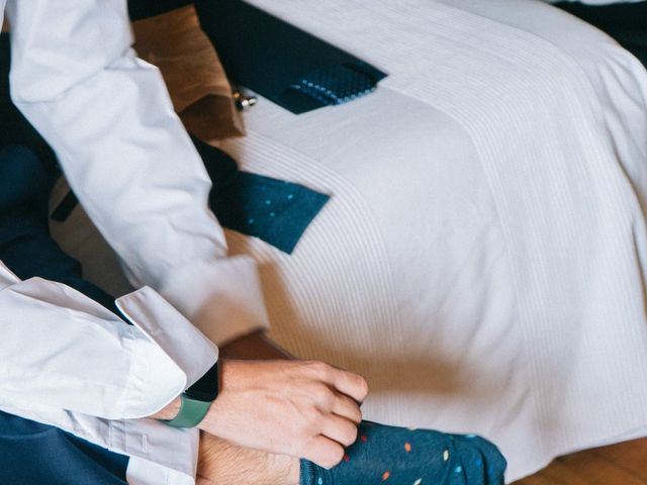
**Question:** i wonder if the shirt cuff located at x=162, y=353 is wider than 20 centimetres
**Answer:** No.

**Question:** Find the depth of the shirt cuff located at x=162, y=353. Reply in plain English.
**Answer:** Looks like 98 centimetres.

